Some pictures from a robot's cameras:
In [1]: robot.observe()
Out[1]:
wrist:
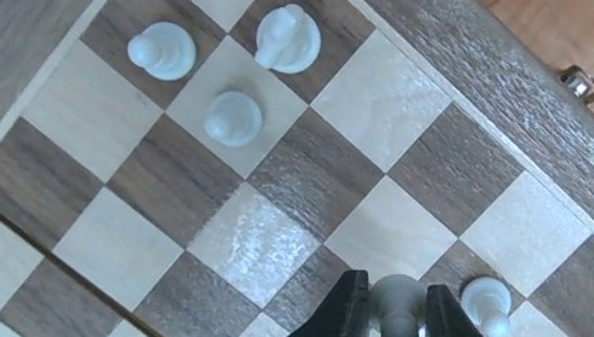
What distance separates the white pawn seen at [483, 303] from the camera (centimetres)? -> 18.4
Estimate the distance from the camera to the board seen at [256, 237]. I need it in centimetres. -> 19.5
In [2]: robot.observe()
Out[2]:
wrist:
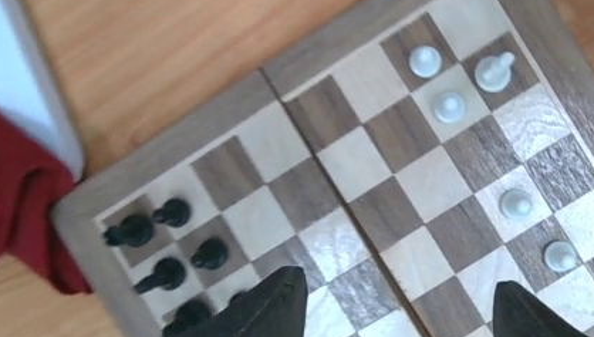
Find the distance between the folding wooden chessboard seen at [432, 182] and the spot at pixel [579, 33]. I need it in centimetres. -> 11.7
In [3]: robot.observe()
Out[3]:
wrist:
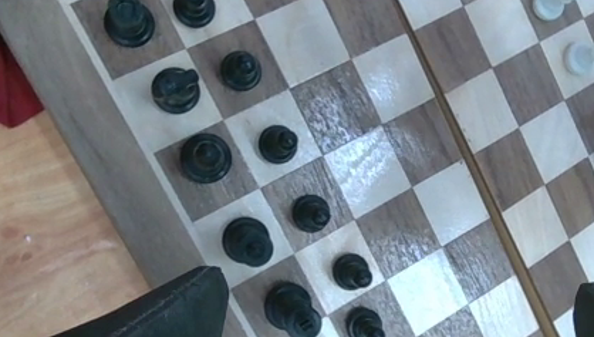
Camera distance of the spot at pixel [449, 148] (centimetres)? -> 27.3
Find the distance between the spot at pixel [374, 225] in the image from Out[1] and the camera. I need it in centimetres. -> 18.9
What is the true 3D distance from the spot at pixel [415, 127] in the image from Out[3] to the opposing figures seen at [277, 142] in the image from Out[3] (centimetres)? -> 6.4
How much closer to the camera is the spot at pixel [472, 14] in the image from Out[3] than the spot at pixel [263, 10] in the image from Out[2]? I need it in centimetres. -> 8.4
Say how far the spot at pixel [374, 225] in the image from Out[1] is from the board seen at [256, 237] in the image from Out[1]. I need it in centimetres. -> 3.7
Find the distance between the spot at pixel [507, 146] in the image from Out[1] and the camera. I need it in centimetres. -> 17.9
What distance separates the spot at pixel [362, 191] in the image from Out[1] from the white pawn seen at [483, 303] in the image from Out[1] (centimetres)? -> 5.2
